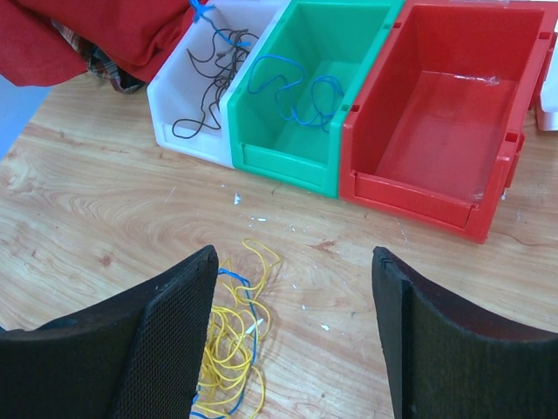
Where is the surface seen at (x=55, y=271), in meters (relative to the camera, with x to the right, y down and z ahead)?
(-0.268, 0.075, 0.474)

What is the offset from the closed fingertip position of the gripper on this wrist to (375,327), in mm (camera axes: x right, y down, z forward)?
(69, 74, 140)

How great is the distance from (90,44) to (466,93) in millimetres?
489

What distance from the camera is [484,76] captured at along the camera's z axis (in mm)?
335

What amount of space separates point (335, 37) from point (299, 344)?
307 mm

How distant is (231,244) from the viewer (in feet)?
1.252

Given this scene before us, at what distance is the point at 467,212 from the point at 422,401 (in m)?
0.204

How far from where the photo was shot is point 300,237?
35.2 cm

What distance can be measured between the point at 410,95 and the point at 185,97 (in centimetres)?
25.3

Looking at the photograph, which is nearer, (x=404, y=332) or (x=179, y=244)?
(x=404, y=332)

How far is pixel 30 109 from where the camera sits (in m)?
0.683

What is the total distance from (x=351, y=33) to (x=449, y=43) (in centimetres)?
9.8

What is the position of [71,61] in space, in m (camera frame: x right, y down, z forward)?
(-0.217, -0.156, 0.411)

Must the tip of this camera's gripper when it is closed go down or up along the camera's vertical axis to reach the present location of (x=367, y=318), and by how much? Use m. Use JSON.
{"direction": "down", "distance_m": 0.068}

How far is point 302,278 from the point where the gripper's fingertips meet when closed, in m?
0.190

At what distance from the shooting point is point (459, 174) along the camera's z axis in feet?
1.018

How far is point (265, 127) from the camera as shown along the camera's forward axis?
0.388 metres

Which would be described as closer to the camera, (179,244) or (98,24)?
(179,244)

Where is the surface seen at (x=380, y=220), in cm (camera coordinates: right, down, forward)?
(9.0, 1.0, 32.5)

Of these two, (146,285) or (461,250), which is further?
(461,250)

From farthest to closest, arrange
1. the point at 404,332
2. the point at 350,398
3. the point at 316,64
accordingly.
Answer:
1. the point at 316,64
2. the point at 350,398
3. the point at 404,332

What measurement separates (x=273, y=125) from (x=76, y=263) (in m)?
0.288

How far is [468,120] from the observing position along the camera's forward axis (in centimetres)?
32.7

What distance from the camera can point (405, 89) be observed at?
1.141 ft

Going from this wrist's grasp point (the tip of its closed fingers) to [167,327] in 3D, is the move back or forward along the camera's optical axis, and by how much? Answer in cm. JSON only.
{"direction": "back", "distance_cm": 4.9}

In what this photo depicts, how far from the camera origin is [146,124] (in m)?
0.527

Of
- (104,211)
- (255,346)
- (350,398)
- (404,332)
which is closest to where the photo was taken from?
(404,332)
